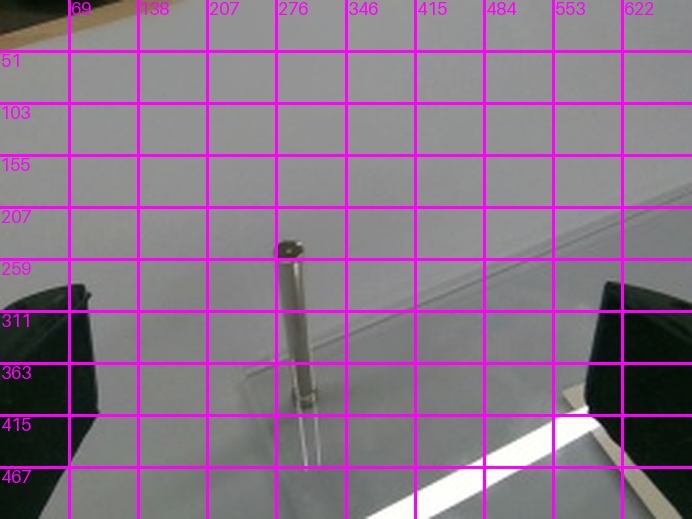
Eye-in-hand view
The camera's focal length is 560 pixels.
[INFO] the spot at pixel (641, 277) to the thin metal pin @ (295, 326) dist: 4.9 inches
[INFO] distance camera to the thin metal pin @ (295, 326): 5.4 inches
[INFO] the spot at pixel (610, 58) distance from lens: 11.0 inches
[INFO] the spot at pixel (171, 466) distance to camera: 6.0 inches
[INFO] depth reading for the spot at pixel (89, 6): 57.5 inches
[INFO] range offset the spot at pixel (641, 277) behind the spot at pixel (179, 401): 1.3 inches
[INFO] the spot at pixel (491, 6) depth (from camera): 12.2 inches
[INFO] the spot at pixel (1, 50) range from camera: 11.7 inches
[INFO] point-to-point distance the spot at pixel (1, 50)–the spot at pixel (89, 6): 54.7 inches
